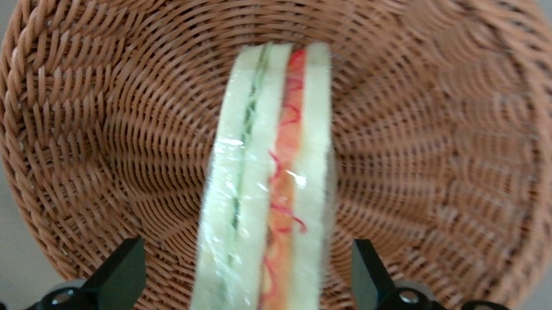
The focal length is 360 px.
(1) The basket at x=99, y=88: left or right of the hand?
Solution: Left, judging by the image.
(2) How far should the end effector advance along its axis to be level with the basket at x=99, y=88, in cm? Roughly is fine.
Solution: I'd say 7cm.
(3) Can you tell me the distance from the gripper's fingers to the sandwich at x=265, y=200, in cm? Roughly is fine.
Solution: Estimated at 4cm.
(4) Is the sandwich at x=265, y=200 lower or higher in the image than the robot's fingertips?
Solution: The sandwich at x=265, y=200 is higher in the image.
